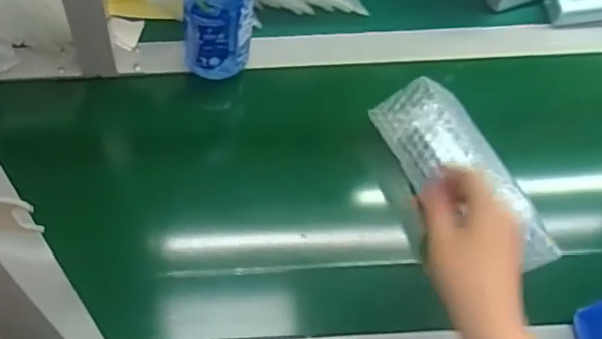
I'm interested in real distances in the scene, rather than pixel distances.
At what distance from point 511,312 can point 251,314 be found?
4.712ft

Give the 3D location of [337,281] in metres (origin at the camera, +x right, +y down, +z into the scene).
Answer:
(0.095, 0.325, 1.762)

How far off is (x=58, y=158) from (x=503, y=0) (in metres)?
0.591

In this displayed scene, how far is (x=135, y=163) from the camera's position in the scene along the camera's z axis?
2.875 ft

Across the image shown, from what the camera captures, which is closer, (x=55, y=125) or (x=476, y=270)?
(x=476, y=270)

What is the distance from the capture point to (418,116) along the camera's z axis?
615 millimetres

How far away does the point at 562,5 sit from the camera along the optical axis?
2.436ft

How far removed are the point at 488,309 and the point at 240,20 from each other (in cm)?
36.5

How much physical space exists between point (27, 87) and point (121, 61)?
14.3cm

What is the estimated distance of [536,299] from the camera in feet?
3.477

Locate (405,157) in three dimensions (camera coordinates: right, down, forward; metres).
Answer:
(0.095, -0.011, 0.606)

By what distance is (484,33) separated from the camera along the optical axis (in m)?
0.766

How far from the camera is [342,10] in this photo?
0.703 meters

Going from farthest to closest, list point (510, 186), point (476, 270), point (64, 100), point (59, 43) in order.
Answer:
point (64, 100), point (59, 43), point (510, 186), point (476, 270)

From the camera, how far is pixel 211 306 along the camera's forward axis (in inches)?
68.05

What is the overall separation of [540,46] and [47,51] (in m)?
0.563

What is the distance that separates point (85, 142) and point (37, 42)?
0.645 feet

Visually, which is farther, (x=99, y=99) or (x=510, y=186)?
(x=99, y=99)

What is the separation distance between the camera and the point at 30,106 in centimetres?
72.0

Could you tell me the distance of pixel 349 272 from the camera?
173.9 cm

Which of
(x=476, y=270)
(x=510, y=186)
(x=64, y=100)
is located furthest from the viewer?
(x=64, y=100)

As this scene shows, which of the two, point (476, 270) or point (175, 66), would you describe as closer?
point (476, 270)

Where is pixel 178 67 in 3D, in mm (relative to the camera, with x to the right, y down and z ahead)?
(-143, -117, 679)
